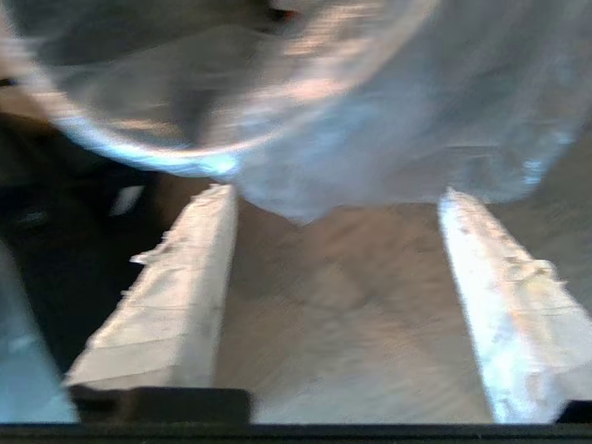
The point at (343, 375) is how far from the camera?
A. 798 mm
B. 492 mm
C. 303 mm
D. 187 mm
B.

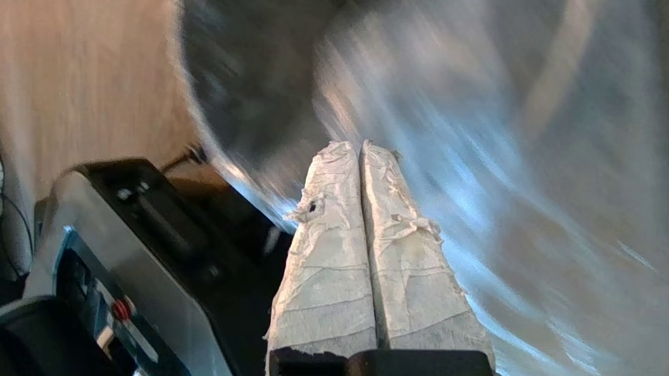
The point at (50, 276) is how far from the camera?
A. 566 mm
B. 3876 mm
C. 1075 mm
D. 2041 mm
A.

